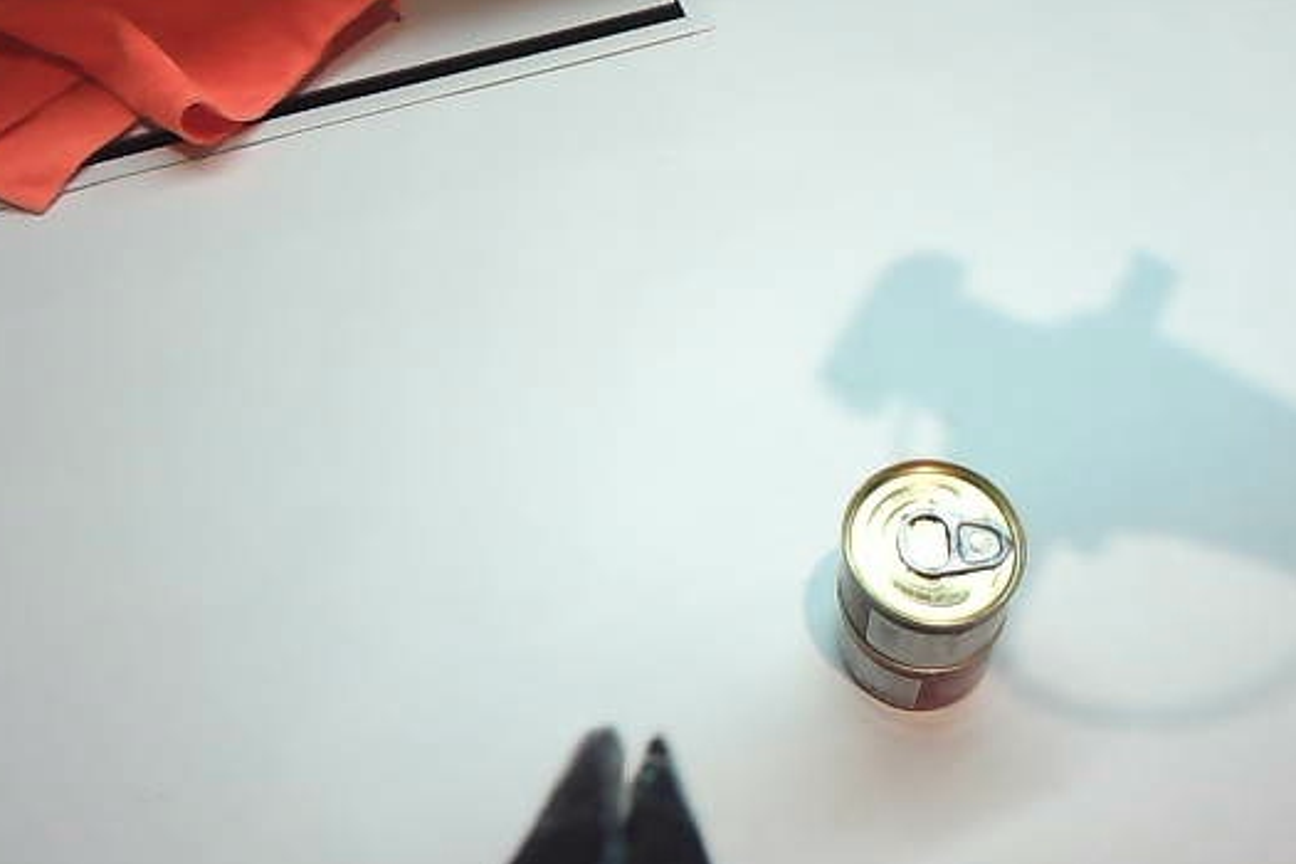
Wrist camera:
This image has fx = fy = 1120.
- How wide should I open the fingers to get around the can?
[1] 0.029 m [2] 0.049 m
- [2]
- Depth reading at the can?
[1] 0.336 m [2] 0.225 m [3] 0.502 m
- [1]
